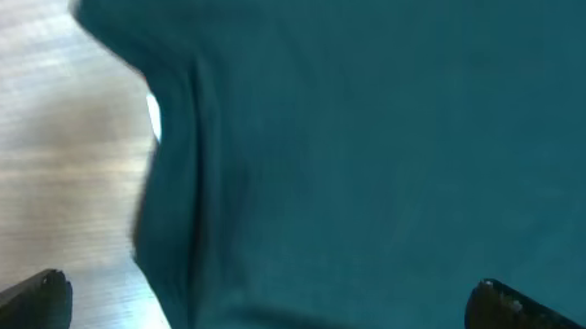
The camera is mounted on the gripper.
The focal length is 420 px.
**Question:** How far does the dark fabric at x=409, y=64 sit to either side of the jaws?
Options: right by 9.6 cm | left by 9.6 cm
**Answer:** right by 9.6 cm

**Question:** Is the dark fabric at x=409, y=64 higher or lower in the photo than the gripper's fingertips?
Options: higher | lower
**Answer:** higher

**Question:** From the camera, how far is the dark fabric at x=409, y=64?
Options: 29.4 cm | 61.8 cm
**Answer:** 29.4 cm

